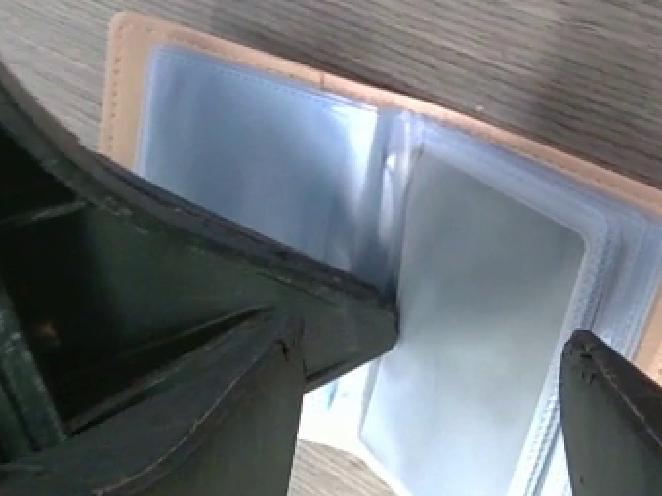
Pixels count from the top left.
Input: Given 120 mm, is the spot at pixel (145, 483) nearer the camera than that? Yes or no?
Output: yes
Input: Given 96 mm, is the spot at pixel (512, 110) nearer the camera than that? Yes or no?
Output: no
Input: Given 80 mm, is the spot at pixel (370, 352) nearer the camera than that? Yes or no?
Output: no
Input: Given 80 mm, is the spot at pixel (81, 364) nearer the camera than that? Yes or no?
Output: no
